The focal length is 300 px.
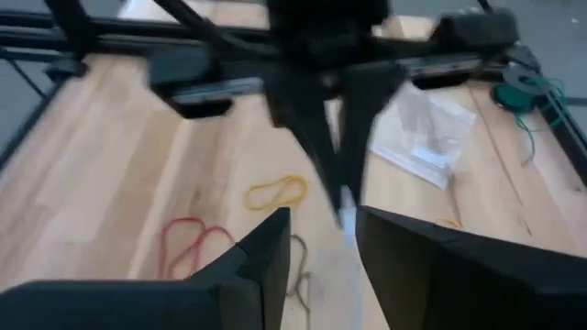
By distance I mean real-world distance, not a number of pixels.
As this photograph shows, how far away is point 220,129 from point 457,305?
15.15 inches

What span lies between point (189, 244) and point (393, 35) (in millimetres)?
501

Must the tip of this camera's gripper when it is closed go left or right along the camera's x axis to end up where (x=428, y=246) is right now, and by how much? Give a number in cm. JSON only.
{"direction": "right", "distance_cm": 1.9}

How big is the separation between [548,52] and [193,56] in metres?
2.545

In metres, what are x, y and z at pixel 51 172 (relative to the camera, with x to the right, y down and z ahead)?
(-0.289, 0.007, 0.349)

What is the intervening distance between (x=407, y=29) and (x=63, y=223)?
2.037 feet

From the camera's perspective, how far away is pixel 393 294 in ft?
0.232

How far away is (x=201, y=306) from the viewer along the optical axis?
3.8 cm

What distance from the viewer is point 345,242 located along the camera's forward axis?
0.322m

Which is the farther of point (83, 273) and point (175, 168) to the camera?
point (175, 168)

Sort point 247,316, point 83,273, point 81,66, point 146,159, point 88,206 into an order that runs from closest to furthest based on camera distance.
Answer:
point 247,316 → point 83,273 → point 88,206 → point 146,159 → point 81,66

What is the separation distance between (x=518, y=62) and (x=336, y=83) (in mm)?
505

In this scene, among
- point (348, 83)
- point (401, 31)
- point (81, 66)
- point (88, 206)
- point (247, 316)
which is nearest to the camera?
point (247, 316)

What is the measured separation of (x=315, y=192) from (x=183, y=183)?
15.7cm

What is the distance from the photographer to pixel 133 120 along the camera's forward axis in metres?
0.403

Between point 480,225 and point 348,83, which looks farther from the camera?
point 480,225

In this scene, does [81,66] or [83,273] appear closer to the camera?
[83,273]

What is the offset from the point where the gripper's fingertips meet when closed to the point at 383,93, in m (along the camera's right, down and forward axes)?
(0.032, -0.054, 0.033)

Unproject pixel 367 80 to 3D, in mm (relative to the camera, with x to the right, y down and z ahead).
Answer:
(34, -41, 139)

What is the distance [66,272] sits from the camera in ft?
0.943

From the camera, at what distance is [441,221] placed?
34.1 cm

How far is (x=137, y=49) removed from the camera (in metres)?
0.474

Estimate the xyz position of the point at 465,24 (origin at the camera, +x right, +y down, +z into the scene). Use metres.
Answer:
(0.080, -0.067, 0.138)

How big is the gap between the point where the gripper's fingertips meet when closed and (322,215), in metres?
0.233

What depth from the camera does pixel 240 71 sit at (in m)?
0.159

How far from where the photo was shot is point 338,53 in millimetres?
147

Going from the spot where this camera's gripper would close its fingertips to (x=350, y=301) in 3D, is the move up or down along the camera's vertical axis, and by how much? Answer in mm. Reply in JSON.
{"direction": "down", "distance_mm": 113}
